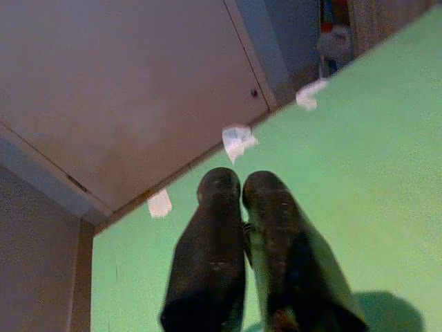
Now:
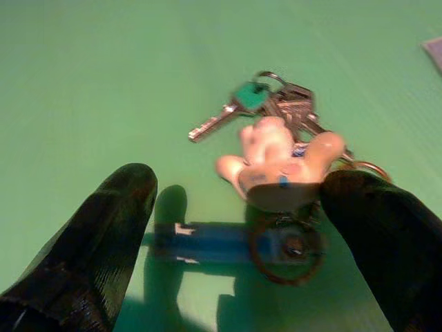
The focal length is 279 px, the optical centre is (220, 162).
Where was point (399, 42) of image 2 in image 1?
out of view
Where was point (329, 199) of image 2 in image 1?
on the gripper
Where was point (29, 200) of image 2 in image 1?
out of view
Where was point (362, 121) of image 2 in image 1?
out of view
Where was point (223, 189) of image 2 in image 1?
out of view
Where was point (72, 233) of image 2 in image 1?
on the gripper
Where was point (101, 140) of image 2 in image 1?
out of view
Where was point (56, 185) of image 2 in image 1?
out of view
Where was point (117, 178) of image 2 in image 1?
on the gripper
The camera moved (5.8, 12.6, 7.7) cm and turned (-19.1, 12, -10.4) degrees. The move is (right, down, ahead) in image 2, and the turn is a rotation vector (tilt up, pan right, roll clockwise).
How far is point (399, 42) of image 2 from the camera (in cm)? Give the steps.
Match in image 1: out of view, so can't triangulate
Depth ≈ 14.2 cm
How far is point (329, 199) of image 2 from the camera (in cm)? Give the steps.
Match in image 1: it moves with the camera, so can't triangulate
Depth ≈ 9.7 cm
